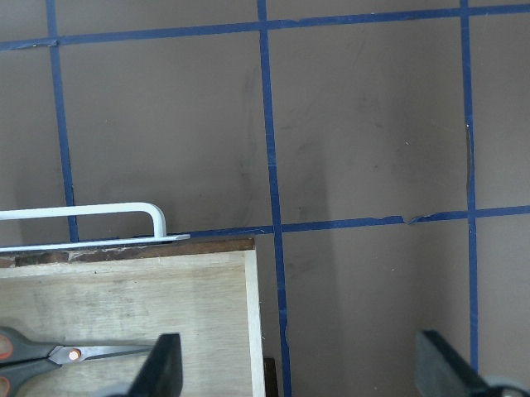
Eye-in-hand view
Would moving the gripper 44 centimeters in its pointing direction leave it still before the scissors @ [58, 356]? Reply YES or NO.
NO
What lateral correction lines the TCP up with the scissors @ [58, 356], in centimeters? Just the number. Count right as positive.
-20.3
